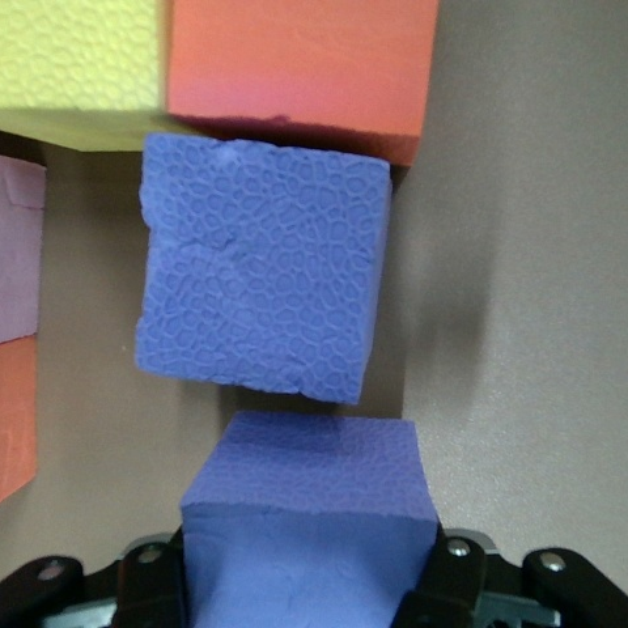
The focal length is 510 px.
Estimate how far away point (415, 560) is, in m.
0.11
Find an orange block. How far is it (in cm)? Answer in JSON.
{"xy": [302, 72], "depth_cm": 11.6}
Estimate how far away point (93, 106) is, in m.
0.12
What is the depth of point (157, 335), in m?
0.13
